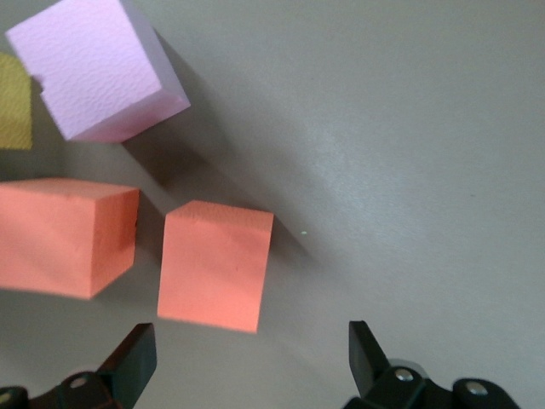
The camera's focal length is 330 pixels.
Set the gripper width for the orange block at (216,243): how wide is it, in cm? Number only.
5.9
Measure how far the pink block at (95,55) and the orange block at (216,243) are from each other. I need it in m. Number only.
0.117
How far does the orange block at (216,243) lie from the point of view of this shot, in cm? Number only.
18.7
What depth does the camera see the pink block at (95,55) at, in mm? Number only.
168
